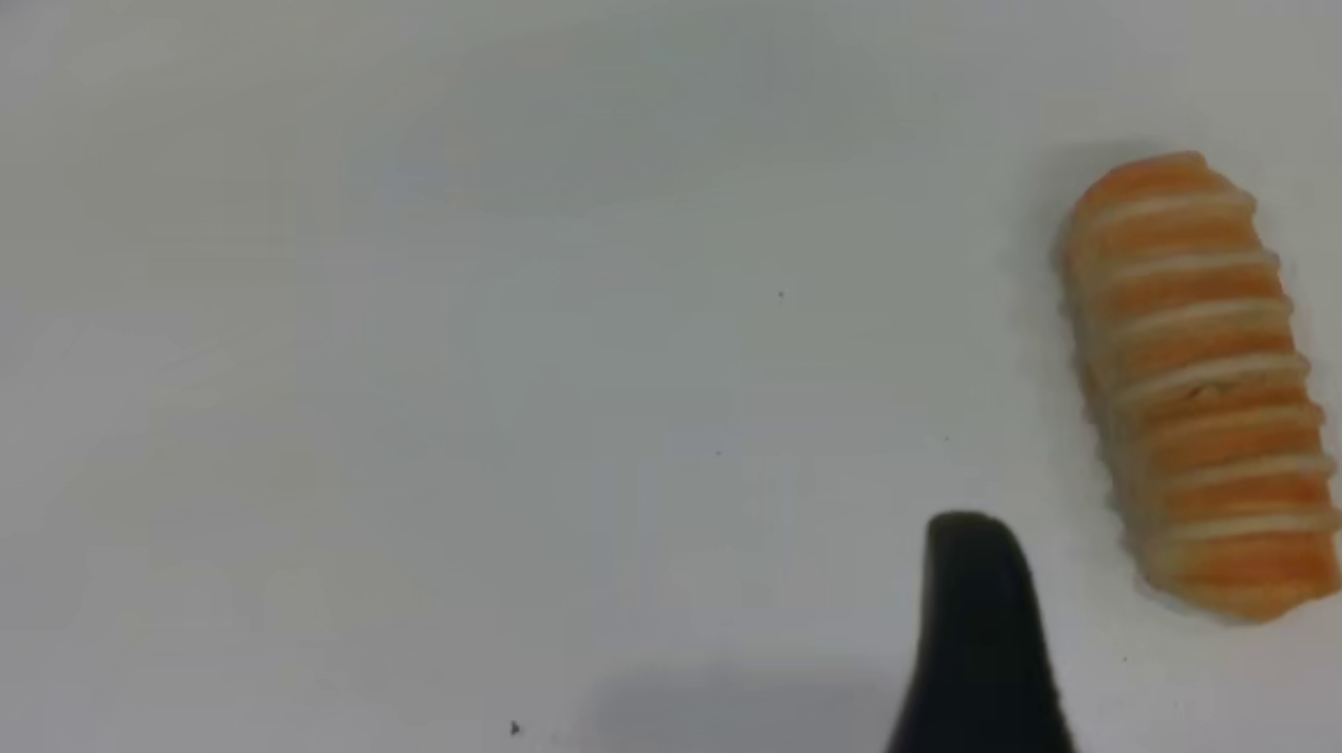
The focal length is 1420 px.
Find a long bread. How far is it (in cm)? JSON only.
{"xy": [1201, 383], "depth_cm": 42.6}
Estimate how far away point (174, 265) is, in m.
0.50
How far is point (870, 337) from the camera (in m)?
0.48
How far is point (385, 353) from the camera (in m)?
0.48
